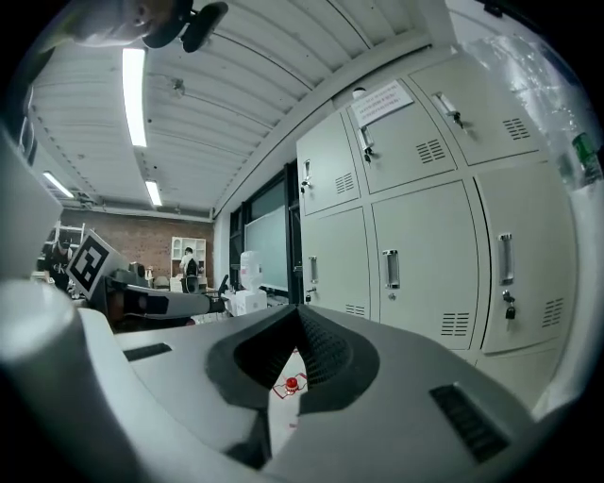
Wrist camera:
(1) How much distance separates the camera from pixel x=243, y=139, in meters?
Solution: About 1.773 m.
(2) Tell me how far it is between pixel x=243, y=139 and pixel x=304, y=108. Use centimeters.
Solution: About 100.8 cm.
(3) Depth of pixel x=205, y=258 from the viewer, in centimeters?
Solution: About 392.9 cm.
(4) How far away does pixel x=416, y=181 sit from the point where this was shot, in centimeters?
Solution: About 31.1 cm.
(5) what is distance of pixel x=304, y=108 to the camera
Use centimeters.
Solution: About 127.5 cm.
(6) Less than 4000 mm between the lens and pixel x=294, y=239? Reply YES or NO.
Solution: YES.
